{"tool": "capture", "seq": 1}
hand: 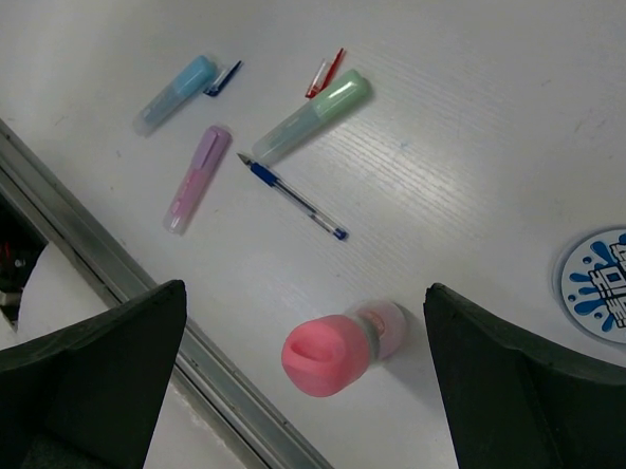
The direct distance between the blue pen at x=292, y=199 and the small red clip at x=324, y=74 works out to 113mm.
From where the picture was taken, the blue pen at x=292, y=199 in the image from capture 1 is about 374mm away.
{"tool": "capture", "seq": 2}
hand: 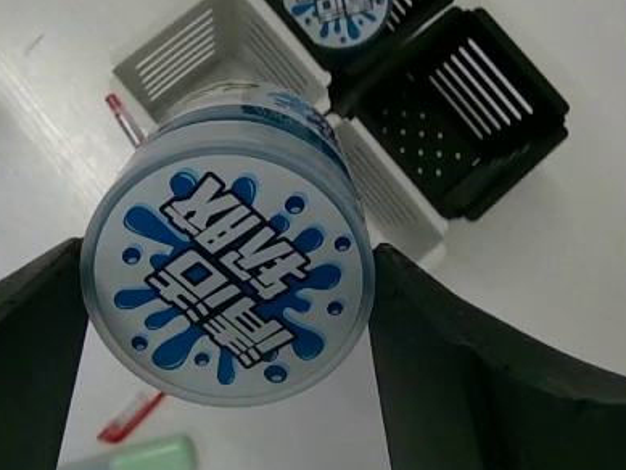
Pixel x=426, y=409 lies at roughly 98mm from the camera.
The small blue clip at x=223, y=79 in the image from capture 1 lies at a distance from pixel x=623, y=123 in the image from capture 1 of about 339mm.
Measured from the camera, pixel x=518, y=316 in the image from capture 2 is 420mm away.
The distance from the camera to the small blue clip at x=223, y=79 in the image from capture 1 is 416mm.
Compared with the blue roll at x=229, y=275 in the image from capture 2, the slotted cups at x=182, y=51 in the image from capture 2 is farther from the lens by 196mm.
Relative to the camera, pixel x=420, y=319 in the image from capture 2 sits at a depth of 100mm.
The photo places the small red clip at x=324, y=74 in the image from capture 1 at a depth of 365mm.
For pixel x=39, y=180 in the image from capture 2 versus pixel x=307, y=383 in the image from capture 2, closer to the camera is pixel x=307, y=383 in the image from capture 2.
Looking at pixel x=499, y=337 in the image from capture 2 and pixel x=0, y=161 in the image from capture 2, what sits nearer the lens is pixel x=499, y=337 in the image from capture 2.
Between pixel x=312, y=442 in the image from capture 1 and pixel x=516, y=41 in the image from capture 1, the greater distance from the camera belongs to pixel x=312, y=442 in the image from capture 1.
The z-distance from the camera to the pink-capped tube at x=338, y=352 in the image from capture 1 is 216mm.
